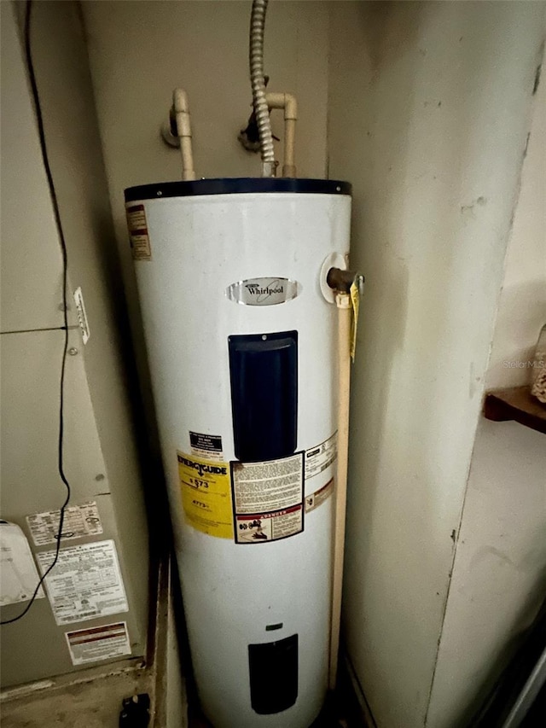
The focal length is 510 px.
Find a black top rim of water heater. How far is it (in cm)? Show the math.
Pixel: (236, 187)
Endpoints: (125, 190), (351, 185)
Apparent span = √((351 - 125)² + (190 - 185)²) = 226 px
True span ≈ 45.6 cm
Distance from the camera = focal length · true span / apparent span = 510 · 45.6 / 226 = 102.9 cm
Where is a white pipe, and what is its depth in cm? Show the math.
Pixel: (339, 476)
Endpoints: (332, 688), (345, 295)
Apparent span = √((345 - 332)² + (688 - 295)²) = 393 px
True span ≈ 103.9 cm
Distance from the camera = focal length · true span / apparent span = 510 · 103.9 / 393 = 134.8 cm
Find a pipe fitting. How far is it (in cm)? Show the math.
Pixel: (183, 131)
Endpoints: (178, 89), (189, 178)
Apparent span = √((189 - 178)² + (178 - 89)²) = 90 px
True span ≈ 21.4 cm
Distance from the camera = focal length · true span / apparent span = 510 · 21.4 / 90 = 121.3 cm
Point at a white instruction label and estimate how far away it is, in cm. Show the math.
Pixel: (84, 582)
Endpoints: (41, 569), (124, 593)
Apparent span = √((124 - 41)² + (593 - 569)²) = 86 px
True span ≈ 21.4 cm
Distance from the camera = focal length · true span / apparent span = 510 · 21.4 / 86 = 126.9 cm
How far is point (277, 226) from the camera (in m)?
1.04
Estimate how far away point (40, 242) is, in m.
0.99
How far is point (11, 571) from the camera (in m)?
1.18
